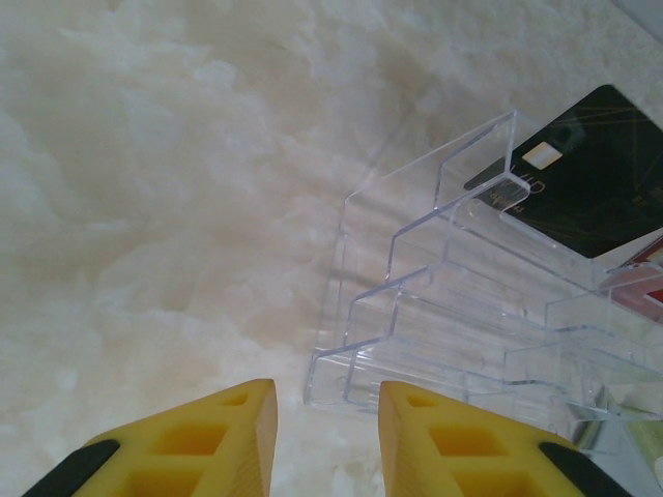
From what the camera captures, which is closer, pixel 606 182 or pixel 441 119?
pixel 606 182

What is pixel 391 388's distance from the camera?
0.083 meters

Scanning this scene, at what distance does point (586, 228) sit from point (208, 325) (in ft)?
0.522

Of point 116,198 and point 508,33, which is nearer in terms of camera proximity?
point 116,198

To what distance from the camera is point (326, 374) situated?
18.7 centimetres

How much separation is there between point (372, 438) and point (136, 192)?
0.497ft

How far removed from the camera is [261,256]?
18.1cm

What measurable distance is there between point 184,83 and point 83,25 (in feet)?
0.138

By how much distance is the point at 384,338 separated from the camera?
0.207 meters

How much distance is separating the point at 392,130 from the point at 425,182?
0.036 metres

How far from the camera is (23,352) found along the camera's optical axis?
13.4 centimetres

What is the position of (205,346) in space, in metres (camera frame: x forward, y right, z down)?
(0.163, -0.048, 0.038)

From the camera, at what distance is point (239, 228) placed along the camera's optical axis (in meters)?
0.179

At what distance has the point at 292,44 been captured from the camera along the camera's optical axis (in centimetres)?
21.0

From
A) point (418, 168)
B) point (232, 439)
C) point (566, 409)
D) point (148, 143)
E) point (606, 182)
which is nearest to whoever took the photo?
point (232, 439)

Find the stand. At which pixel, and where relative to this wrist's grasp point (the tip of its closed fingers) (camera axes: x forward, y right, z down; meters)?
(445, 311), offset (0.137, 0.068, -0.001)

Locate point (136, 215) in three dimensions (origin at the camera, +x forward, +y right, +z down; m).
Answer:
(0.158, -0.073, -0.014)

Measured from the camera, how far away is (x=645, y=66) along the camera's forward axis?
1.434 feet
